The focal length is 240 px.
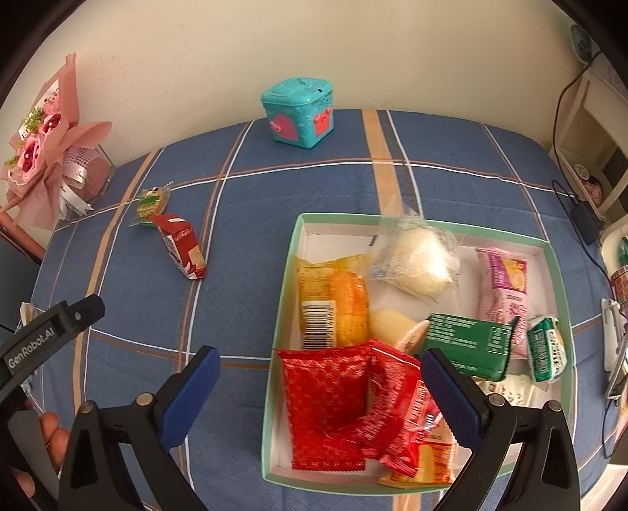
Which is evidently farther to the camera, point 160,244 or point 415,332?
point 160,244

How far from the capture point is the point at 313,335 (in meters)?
0.15

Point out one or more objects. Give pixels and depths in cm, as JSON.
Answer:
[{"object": "green-rimmed tray", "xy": [293, 252], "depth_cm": 20.6}, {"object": "teal toy box", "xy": [300, 112], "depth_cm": 24.6}]

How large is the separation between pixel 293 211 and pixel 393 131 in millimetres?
210

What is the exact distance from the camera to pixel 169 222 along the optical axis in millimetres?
188

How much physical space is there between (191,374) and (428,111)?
0.51 m

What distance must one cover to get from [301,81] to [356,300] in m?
0.29

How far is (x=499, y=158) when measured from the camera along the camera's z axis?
276mm

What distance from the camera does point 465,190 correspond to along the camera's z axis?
248mm

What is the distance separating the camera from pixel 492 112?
0.31 metres

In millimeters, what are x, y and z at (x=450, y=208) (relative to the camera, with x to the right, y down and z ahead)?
(150, -77, 238)

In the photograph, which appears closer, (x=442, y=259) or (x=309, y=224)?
(x=442, y=259)

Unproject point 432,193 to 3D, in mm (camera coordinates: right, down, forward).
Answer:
(134, -97, 248)

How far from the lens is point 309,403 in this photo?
0.475 ft

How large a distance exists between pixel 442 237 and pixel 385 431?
147mm

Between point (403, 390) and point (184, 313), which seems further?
point (184, 313)

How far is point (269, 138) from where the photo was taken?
32.4 cm

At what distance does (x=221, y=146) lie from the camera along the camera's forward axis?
0.33m
